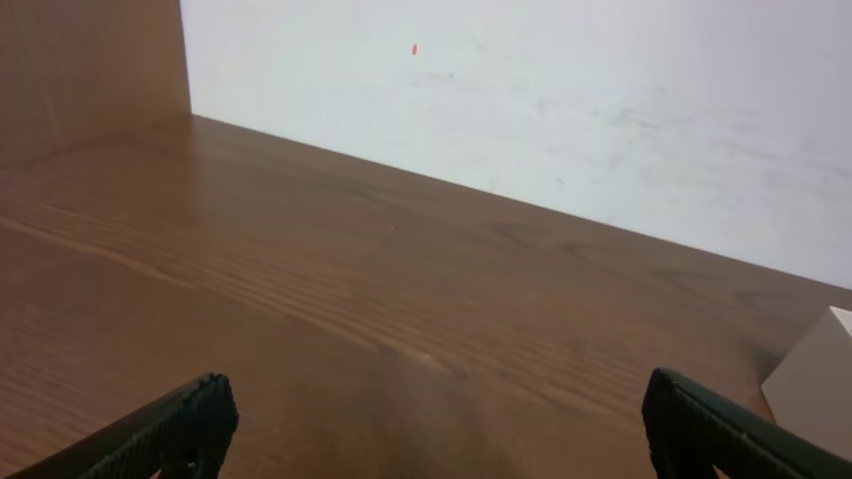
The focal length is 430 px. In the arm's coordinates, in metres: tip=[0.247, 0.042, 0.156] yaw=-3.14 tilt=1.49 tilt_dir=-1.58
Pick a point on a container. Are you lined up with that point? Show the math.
Container: at (812, 387)
Going straight down, the gripper lands: below the image
Offset right in the image ≈ 0.300 m
Offset up in the image ≈ 0.146 m
Image right, in the arm's axes = (cos(yaw), sin(yaw)) = (cos(-3.14), sin(-3.14)) = (-1.000, -0.002)
Image up, in the arm's axes = (-sin(yaw), cos(yaw)) = (0.002, -1.000)
Move = offset right × image right + offset up × image up = 0.300 × (-1.000, -0.002) + 0.146 × (0.002, -1.000) = (-0.300, -0.147) m
Goal = tip + move = (0.247, 0.042) + (-0.300, -0.147) = (-0.053, -0.105) m
Length of the move = √((-0.300)² + (-0.147)²) = 0.334 m
Lined up (within 0.02 m)? 0.334 ≥ 0.02, so no
